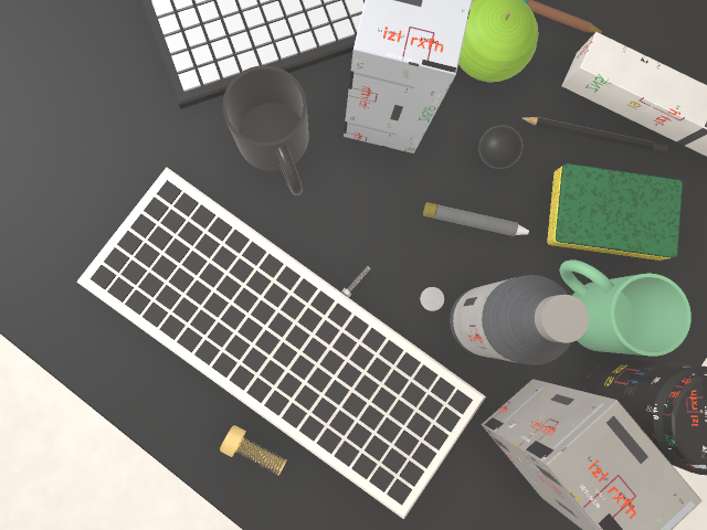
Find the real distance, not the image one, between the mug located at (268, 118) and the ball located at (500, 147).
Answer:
21.7 cm
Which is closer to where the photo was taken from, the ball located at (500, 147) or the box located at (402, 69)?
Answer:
The box
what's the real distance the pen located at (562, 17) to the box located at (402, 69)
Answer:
27.5 cm
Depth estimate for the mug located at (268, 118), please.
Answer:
56.8 cm
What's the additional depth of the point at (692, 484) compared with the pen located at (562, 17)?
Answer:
80.6 cm
